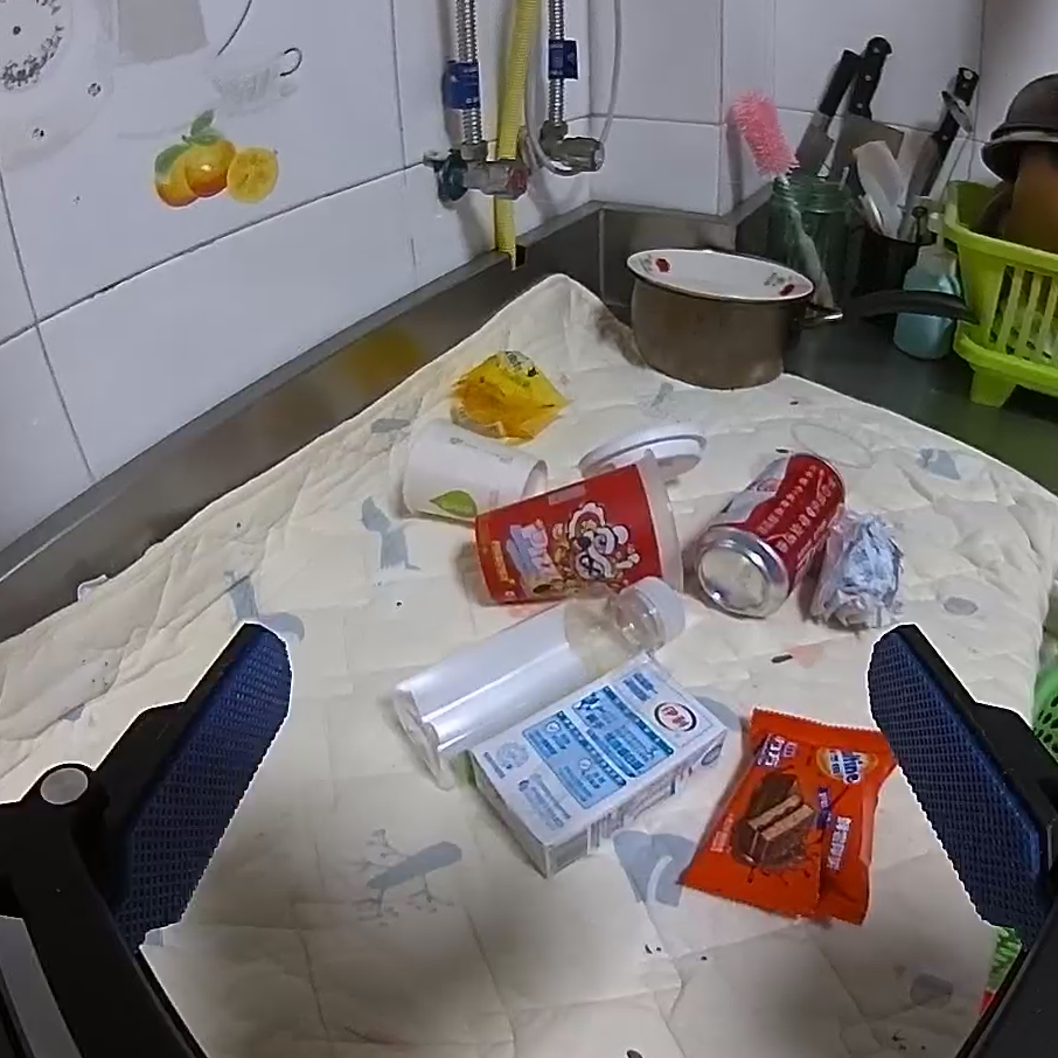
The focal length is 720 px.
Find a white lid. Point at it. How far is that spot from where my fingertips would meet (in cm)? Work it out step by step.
Where the fingertips would meet: pixel (577, 617), depth ≈ 13.1 cm
White lid: pixel (679, 446), depth ≈ 48.0 cm
Ahead = object depth - fingertip depth = 48.0 - 13.1 = 34.9 cm
Right of the fingertips ≈ 6.8 cm
Down from the fingertips ≈ -2.3 cm
Total distance = √(ahead² + right² + down²) = √(34.9² + 6.8² + (-2.3)²) = 35.6 cm
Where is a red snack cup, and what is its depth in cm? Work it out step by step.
Location: (607, 530)
Edge pixels: (480, 567), (673, 519)
Apparent size = √((673 - 480)² + (567 - 519)²) = 199 px
Physical size ≈ 11.5 cm
Distance from the camera = focal length × physical size / apparent size = 720 × 11.5 / 199 = 41.6 cm
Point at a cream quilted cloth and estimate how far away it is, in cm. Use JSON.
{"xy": [419, 1010], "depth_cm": 22.7}
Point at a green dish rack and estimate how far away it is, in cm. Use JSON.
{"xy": [1055, 325], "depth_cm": 57.6}
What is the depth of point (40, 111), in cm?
27.4
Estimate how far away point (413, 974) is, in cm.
24.2
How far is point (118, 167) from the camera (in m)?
0.33
